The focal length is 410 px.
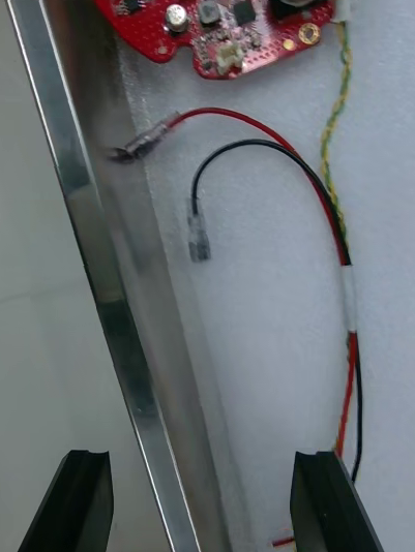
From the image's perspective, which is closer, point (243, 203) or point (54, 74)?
point (54, 74)

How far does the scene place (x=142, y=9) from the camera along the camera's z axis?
0.125 m

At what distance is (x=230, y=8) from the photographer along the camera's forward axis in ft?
0.404

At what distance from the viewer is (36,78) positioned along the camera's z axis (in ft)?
0.394

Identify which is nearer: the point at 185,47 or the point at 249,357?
the point at 185,47

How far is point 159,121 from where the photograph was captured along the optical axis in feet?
0.468

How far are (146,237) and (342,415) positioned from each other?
9.9cm

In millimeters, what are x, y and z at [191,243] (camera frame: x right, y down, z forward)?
(-6, -12, 151)

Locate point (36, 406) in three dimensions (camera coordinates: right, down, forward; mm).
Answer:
(-77, 59, 183)

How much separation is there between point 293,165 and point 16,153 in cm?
10.7

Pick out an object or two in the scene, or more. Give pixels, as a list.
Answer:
- red-and-black cable (349,297)

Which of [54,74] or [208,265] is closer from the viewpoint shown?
[54,74]

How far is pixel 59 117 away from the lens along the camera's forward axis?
0.123 m

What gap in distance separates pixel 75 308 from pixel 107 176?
65 millimetres

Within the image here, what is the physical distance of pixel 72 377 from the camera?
17.7 centimetres

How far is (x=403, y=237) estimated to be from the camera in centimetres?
14.0

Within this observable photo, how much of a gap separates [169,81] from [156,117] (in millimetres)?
13

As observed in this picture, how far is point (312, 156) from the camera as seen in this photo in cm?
13.9
